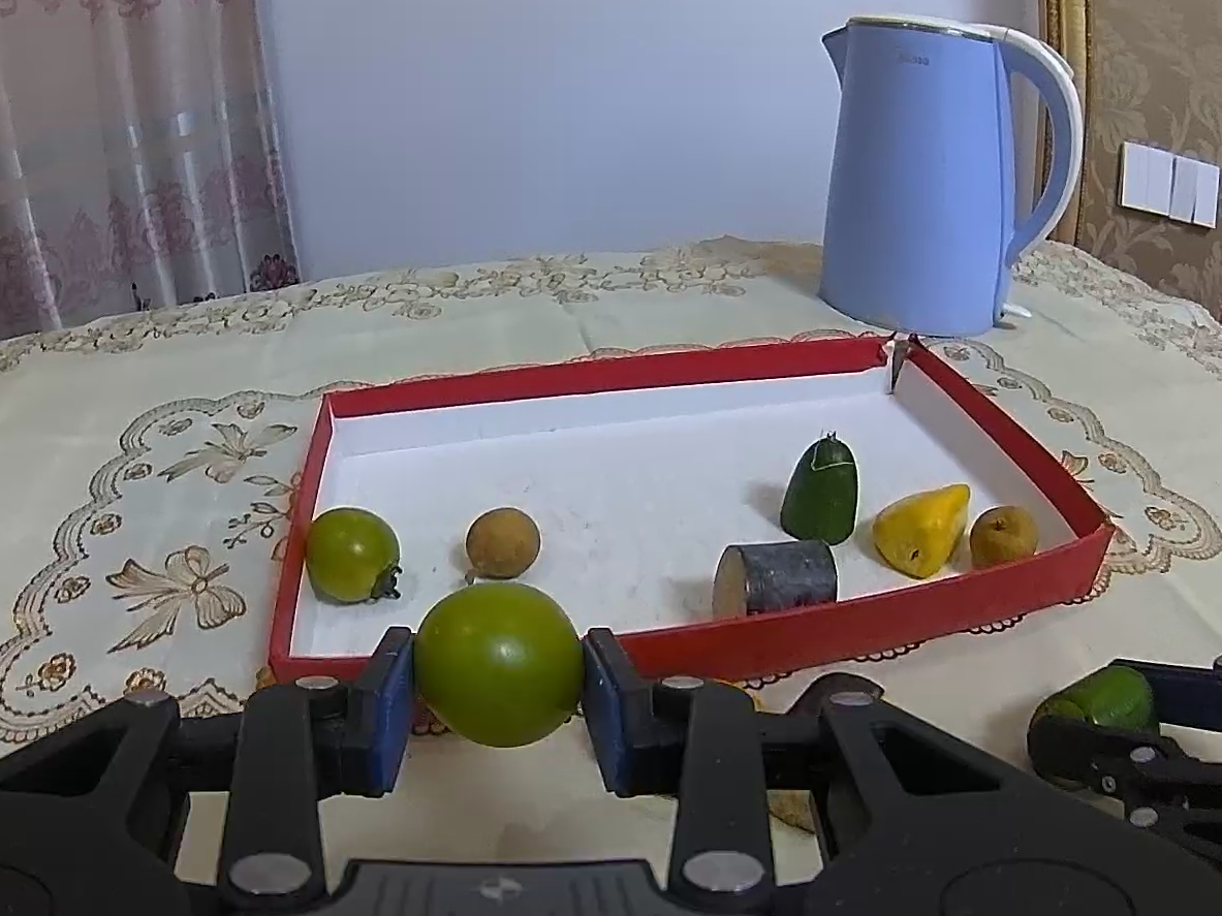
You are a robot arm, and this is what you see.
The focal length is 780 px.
### If the arm picks up objects in order from the right of the image to the left, which does it grab first, the yellow fruit at 915,531 or the small fruit at 352,555?
the yellow fruit

### If the camera had to face the yellow fruit at 915,531 squarely, which way would it rotate, right or left?
right

### If a function returns true when its first argument is farther from the camera, does `check(the green lime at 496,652, the small fruit at 352,555)` return true?
no

